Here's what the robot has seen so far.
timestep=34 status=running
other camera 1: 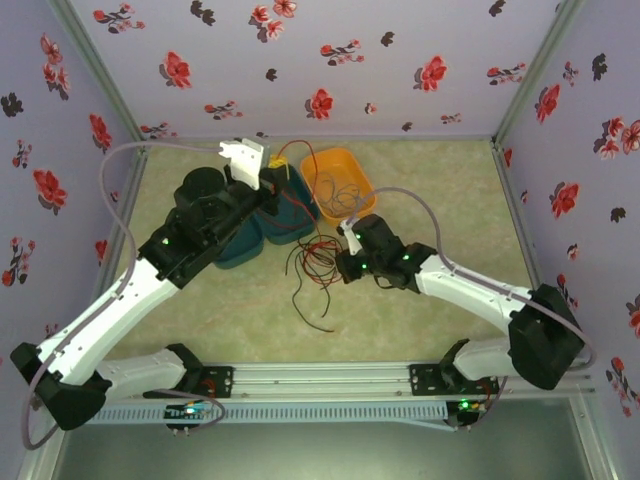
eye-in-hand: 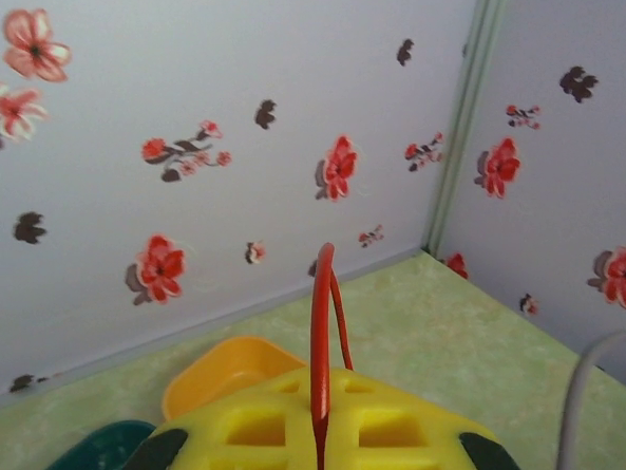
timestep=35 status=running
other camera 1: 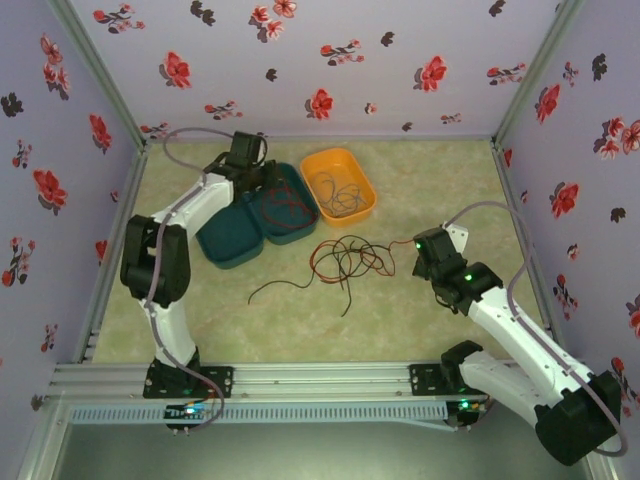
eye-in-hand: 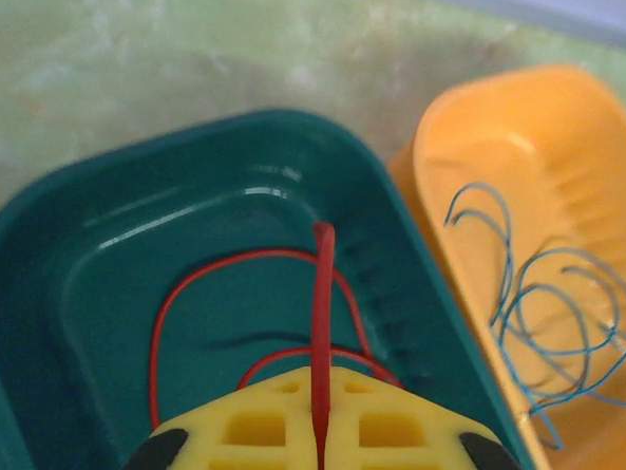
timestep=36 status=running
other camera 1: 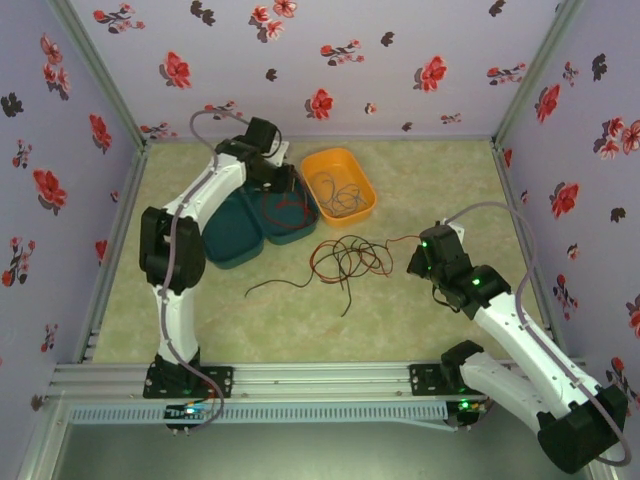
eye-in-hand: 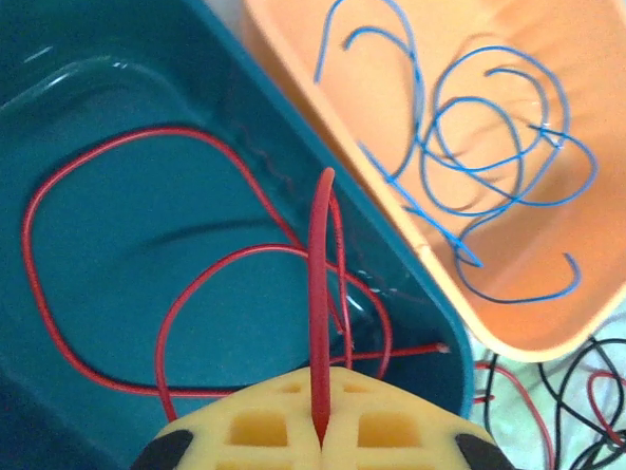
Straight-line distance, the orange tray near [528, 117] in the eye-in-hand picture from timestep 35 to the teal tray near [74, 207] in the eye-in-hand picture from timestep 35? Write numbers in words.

Two hundred sixty-nine millimetres.

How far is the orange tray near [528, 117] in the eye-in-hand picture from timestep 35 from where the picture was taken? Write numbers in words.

Two hundred seventy-two millimetres.

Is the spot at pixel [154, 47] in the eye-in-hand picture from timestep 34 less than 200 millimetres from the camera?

No.

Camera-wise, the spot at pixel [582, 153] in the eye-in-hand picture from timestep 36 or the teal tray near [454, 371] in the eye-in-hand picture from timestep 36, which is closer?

The teal tray near [454, 371] in the eye-in-hand picture from timestep 36.

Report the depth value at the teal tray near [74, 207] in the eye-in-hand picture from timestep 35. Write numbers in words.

One hundred fifty-three millimetres.

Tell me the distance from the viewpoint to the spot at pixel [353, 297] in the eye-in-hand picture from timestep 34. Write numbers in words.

Seven hundred sixty-six millimetres.

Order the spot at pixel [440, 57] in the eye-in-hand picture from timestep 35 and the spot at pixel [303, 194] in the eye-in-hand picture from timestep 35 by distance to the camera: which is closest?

The spot at pixel [303, 194] in the eye-in-hand picture from timestep 35.

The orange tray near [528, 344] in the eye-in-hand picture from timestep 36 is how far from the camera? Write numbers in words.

One hundred ninety-two millimetres.

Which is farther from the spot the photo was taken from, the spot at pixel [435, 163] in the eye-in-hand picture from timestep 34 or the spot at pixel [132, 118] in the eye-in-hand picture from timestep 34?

The spot at pixel [435, 163] in the eye-in-hand picture from timestep 34.

